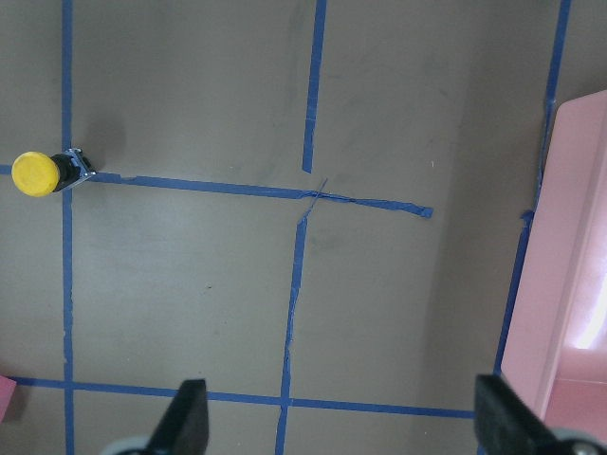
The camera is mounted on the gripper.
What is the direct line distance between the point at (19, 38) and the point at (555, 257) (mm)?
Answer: 549 mm
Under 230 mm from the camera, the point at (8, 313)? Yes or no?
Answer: no
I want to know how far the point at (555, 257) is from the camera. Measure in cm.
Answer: 40.7 cm
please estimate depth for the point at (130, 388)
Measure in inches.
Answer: 19.5 in
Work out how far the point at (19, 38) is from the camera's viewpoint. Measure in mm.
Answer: 421 mm
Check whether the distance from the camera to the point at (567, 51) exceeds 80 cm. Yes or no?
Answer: no
